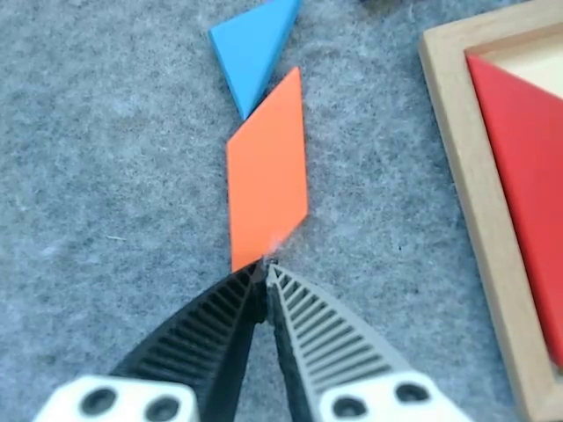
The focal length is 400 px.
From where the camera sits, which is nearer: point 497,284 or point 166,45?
point 497,284

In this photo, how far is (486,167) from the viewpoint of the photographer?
0.118 meters

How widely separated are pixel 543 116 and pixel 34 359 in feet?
0.592

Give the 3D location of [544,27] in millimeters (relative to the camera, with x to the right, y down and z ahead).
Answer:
(79, -55, 119)

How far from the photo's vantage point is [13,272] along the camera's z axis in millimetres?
140

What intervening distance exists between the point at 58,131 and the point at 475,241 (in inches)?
5.69

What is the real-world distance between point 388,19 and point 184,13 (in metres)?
0.070

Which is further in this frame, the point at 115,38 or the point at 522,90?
the point at 115,38

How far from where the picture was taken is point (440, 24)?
0.131 m

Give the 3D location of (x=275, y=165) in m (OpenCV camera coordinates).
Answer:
(-0.002, -0.014, 0.124)

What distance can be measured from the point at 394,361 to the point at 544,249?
0.066 meters

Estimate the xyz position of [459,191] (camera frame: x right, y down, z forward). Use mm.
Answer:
(55, -6, 124)

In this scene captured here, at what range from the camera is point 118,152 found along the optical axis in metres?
0.139

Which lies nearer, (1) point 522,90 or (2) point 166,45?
(1) point 522,90

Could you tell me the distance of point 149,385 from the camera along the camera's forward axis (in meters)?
0.071

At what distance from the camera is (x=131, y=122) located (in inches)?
5.49

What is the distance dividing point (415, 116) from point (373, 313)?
6.5 centimetres

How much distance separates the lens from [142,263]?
13.6cm

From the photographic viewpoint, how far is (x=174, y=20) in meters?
0.140

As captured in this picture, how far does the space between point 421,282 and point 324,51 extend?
0.270ft

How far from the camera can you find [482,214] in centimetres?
11.7
